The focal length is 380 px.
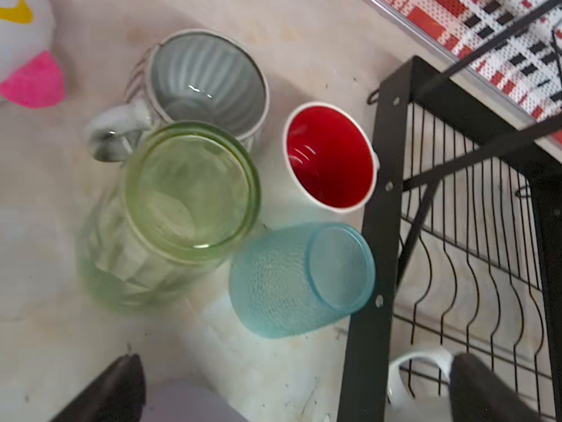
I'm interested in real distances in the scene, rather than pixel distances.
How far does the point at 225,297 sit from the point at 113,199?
0.153 metres

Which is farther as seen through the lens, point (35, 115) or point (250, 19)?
point (250, 19)

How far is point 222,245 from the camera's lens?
0.545 feet

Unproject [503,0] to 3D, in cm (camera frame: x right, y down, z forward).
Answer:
(32.7, -28.8, 51.3)

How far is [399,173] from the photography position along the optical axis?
326mm

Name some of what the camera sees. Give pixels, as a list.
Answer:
- tall glass (187, 201)

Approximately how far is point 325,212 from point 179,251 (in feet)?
0.426

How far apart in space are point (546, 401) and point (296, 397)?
29.6 centimetres

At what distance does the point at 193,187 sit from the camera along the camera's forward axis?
0.166m

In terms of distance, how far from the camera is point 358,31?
1.511ft

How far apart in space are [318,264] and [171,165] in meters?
0.111

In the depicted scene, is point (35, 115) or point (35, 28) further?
point (35, 115)

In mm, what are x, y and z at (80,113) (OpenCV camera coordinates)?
(-148, -69, 280)

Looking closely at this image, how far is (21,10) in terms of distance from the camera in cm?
21.2

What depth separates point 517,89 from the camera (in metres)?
0.643

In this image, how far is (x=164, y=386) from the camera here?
263mm

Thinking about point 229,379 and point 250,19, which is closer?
point 229,379

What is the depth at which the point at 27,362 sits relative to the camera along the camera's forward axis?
23.7 cm
